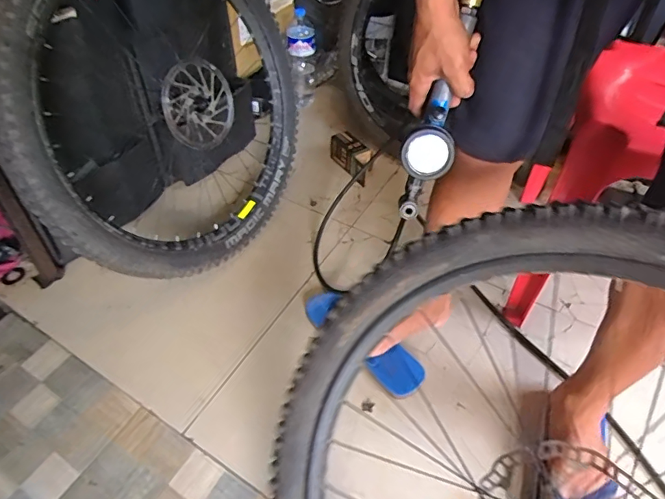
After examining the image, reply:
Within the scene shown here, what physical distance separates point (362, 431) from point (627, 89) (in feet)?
2.77

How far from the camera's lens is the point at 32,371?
89.0 centimetres

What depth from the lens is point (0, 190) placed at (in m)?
0.87

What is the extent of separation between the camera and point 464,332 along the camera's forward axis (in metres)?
0.99

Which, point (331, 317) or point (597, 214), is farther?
point (331, 317)

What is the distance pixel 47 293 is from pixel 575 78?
105.3 cm

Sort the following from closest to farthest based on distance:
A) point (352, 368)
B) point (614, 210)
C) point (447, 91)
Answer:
point (614, 210), point (447, 91), point (352, 368)

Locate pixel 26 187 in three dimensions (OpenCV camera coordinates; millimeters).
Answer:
(-470, -96, 700)

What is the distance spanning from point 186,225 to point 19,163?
49.6 centimetres

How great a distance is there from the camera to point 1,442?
2.647 ft

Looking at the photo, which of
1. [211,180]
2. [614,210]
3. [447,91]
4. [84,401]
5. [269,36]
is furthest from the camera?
[211,180]

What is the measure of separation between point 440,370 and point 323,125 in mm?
940

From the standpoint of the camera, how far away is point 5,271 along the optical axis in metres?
1.04

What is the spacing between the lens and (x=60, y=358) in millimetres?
914

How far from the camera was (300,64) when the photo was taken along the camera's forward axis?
1456 millimetres

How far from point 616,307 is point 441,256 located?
294 millimetres

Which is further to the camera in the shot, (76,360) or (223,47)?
(223,47)

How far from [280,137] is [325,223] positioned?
244 millimetres

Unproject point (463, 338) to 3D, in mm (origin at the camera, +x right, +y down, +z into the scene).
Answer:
(261, 175, 989)

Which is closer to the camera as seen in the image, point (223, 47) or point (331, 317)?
point (331, 317)

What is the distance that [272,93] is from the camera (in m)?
1.13

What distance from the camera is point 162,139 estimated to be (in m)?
1.16

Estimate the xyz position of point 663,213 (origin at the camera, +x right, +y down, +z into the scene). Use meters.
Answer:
(0.309, -0.035, 0.461)
